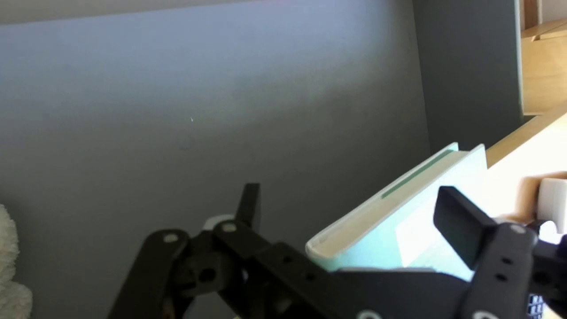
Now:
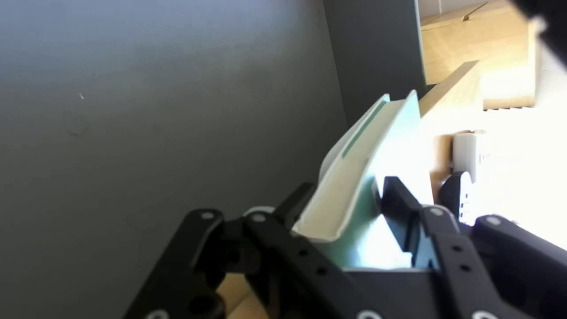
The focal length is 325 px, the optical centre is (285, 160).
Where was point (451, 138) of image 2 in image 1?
[537, 182]
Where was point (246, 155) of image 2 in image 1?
[321, 173]
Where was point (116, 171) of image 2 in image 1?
[211, 180]
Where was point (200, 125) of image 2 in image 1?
[282, 144]
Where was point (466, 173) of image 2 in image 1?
[549, 223]
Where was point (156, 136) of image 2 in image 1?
[244, 152]
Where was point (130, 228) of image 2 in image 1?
hidden
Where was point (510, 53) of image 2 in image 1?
out of view
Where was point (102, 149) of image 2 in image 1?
[202, 161]
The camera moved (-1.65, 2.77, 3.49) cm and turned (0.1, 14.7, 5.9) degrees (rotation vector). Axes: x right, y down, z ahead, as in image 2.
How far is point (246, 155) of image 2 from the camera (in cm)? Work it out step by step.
Match in image 1: (321, 173)
Lens distortion: small
Corrected for the turn = (321, 173) rotated by (-0.1, -14.7, -5.9) degrees = (238, 174)
Shift in y = 174 - 155 = 19 px
Pixels from centre = 174 - 160 = 14 px
Depth = (focal length * move down - pixels from centre * move ahead) / shift = (325 * 2.77 - 14 * 3.49) / 19 = (900.25 - 48.86) / 19 = 851.39 / 19 = 44.8 cm
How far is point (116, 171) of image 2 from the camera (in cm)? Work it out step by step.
Match in image 1: (211, 180)
Lens distortion: small
Corrected for the turn = (211, 180) rotated by (-0.1, -14.7, -5.9) degrees = (119, 195)
Shift in y = 195 - 171 = 24 px
Pixels from centre = 195 - 160 = 35 px
Depth = (focal length * move down - pixels from centre * move ahead) / shift = (325 * 2.77 - 35 * 3.49) / 24 = (900.25 - 122.15) / 24 = 778.1 / 24 = 32.4 cm
